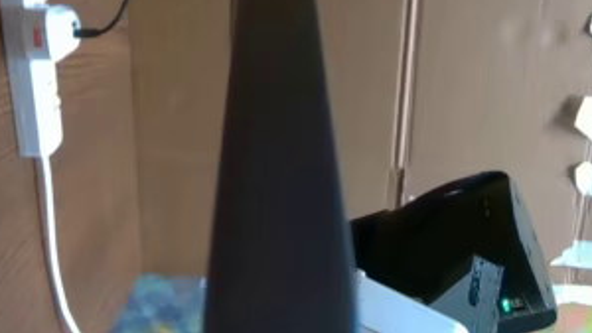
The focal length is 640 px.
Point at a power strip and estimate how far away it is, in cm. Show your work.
Pixel: (38, 24)
Edge pixels: (6, 52), (77, 44)
Size in pixels = sqrt((77 - 6)**2 + (52 - 44)**2) = 71 px
Actual size ~ 6.6 cm
Distance from the camera = focal length * actual size / size in pixels = 640 * 6.6 / 71 = 59.5 cm
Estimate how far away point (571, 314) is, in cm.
114.3
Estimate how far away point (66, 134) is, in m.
0.767
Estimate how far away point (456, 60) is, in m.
0.992
